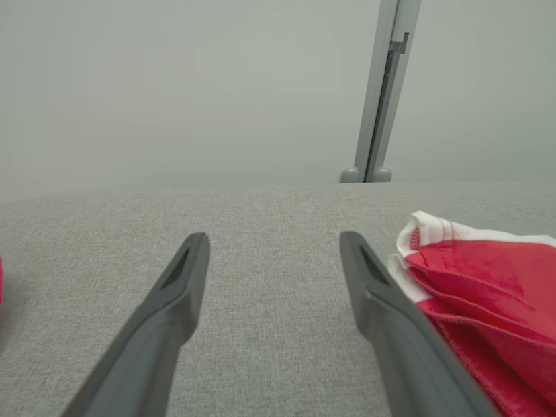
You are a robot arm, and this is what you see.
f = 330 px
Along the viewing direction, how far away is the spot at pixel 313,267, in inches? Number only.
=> 9.9
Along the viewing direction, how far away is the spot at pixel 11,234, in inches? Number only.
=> 12.1
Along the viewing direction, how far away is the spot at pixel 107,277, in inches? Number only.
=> 9.7
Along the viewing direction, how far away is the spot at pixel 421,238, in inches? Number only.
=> 6.4
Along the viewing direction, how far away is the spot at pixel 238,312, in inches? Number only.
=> 8.5
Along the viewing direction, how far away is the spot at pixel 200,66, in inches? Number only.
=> 23.5
